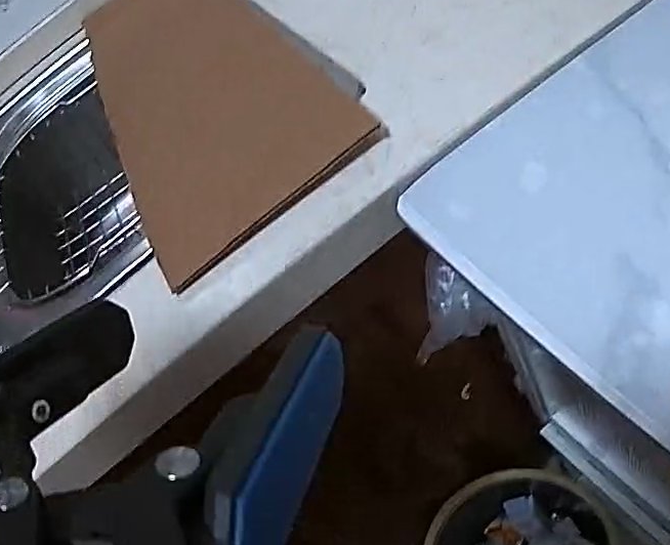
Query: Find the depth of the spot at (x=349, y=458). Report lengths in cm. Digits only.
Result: 55.6
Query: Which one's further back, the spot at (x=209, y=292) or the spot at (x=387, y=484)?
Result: spot at (x=387, y=484)
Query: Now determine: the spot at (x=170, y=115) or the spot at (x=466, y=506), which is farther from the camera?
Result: spot at (x=466, y=506)
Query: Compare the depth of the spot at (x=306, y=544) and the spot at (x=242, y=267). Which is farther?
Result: spot at (x=306, y=544)
